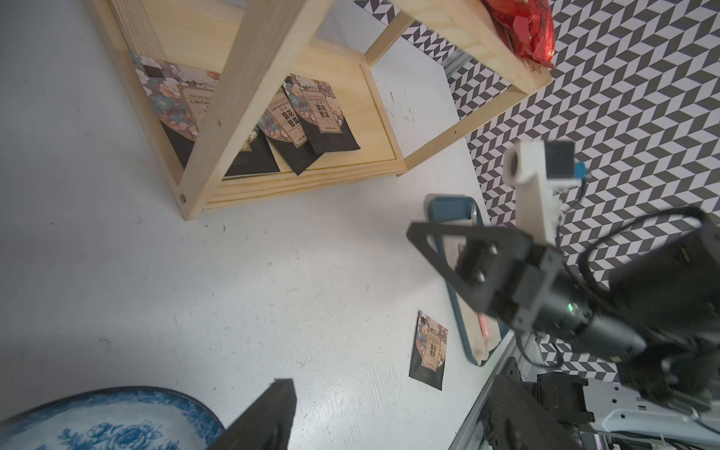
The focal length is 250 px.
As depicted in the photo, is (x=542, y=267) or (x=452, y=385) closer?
(x=542, y=267)

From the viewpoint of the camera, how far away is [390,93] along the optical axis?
48.5cm

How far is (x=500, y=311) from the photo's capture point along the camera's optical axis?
193 millimetres

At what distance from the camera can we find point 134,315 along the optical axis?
17.2 cm

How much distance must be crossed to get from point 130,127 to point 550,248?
12.89 inches

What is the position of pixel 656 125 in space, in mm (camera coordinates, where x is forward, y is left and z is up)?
(516, -568, 224)

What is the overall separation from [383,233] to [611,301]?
0.26 meters

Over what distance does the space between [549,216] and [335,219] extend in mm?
225

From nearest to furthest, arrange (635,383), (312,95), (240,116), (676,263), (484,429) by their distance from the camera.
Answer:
(240,116) < (676,263) < (635,383) < (312,95) < (484,429)

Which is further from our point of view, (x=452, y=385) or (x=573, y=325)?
(x=452, y=385)

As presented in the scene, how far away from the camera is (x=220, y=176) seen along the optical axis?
0.16 m

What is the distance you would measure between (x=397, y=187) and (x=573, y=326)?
30.4 cm

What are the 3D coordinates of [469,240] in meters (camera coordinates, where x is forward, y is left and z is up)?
(0.209, -0.074, -0.001)

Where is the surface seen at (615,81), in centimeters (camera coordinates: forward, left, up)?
(54.3, -50.8, 32.5)

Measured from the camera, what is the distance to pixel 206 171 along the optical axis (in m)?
0.16

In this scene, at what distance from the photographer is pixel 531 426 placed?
7.0 centimetres

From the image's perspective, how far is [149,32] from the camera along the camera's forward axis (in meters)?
0.21

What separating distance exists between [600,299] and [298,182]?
0.30m

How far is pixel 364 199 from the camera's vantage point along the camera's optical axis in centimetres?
36.8

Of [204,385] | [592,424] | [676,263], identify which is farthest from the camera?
[592,424]

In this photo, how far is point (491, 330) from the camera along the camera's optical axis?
20.91 inches

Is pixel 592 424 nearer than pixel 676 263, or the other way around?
pixel 676 263

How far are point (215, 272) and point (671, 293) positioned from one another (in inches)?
13.24
